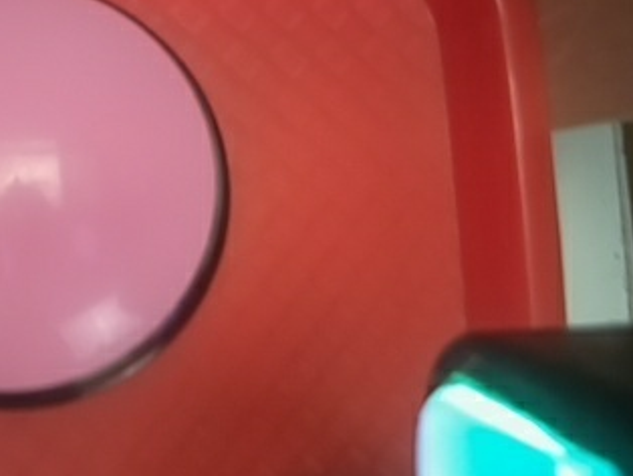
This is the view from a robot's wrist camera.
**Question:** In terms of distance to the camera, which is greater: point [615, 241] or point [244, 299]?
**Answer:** point [615, 241]

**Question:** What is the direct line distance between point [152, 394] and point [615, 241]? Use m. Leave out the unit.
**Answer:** 0.133

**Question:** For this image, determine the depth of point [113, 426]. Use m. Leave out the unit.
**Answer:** 0.142

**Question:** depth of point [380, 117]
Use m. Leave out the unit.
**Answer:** 0.162

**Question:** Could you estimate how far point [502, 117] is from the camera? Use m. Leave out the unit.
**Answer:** 0.158

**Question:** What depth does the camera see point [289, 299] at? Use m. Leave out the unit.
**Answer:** 0.156

